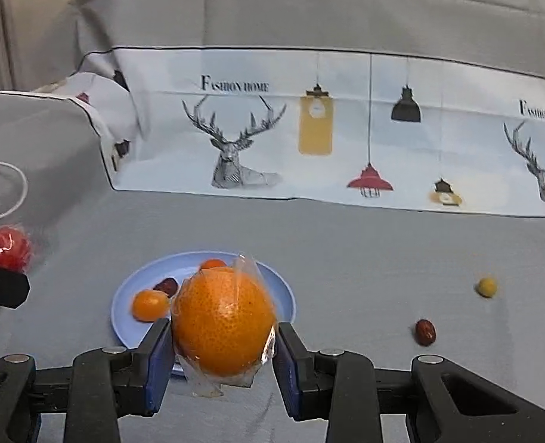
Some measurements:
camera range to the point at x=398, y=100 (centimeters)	77.9
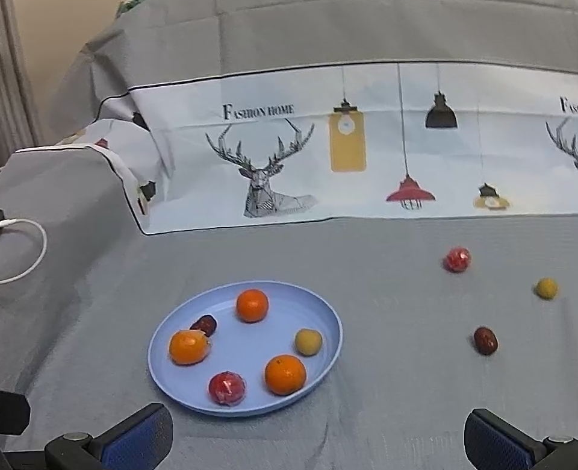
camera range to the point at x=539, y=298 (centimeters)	47.4
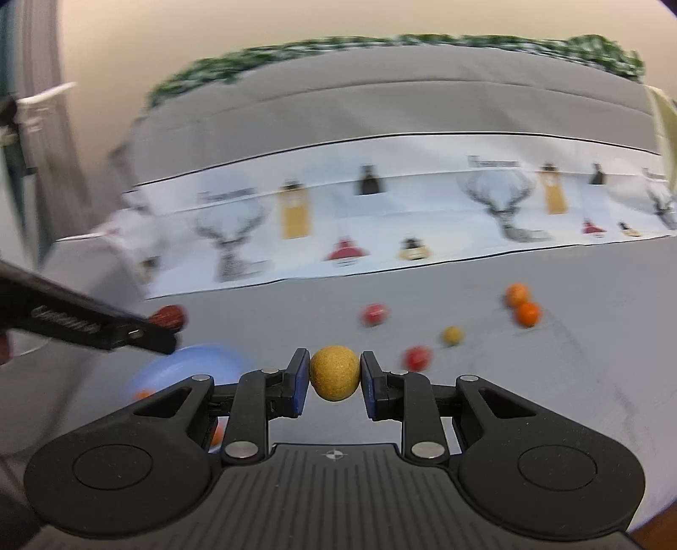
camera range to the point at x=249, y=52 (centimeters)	64.4
